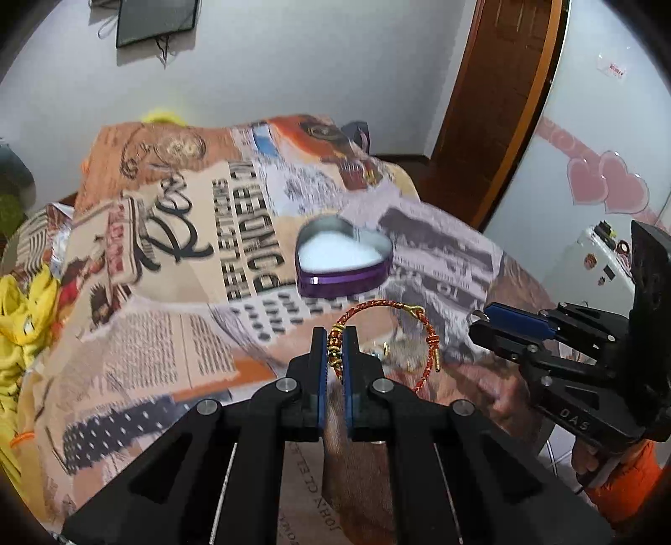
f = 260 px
Measured from the camera, the farther of the spot at (344, 484) and the spot at (141, 317) is the spot at (141, 317).
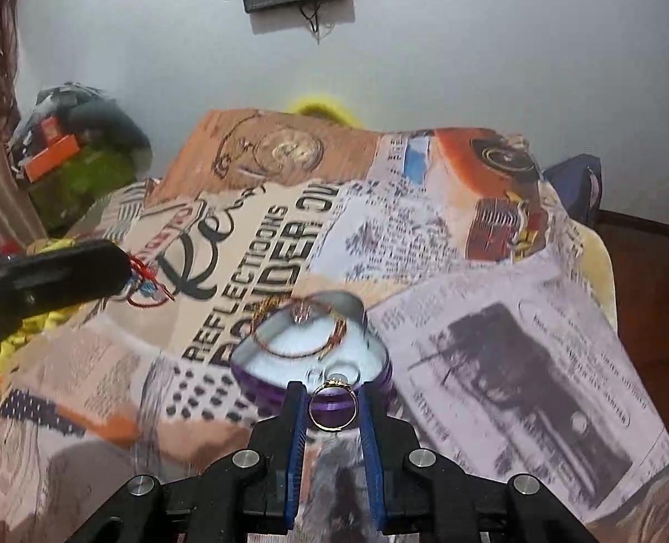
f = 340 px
Measured from the camera, the farther of the spot at (357, 288) and the spot at (442, 79) is the spot at (442, 79).
